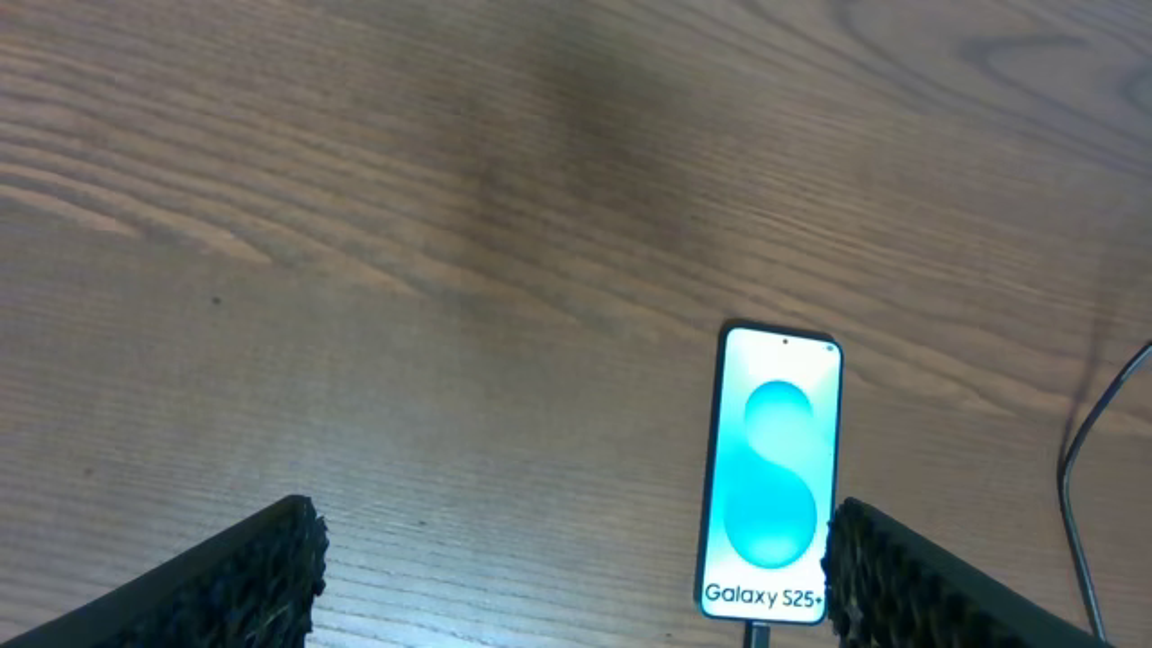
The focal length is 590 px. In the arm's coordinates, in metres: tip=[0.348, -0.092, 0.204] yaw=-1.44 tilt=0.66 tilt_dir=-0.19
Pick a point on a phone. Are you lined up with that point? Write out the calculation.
Phone: at (774, 440)
Going straight down, the gripper lands at: (481, 456)
Error right in the picture: about 0.159 m
Error up in the picture: about 0.007 m
Picture right, in the arm's axes = (cos(yaw), sin(yaw)) = (cos(-1.44), sin(-1.44)) = (0.130, -0.991)
Picture up, in the arm's axes = (-sin(yaw), cos(yaw)) = (0.991, 0.130)
Move = error right * picture right + error up * picture up = 0.159 * (0.130, -0.991) + 0.007 * (0.991, 0.130) = (0.028, -0.157) m
Goal = tip + move = (0.348, -0.092) + (0.028, -0.157) = (0.376, -0.249) m
Distance to move = sqrt(0.028^2 + (-0.157)^2) = 0.159 m
Lined up (within 0.02 m)? 0.159 >= 0.02, so no
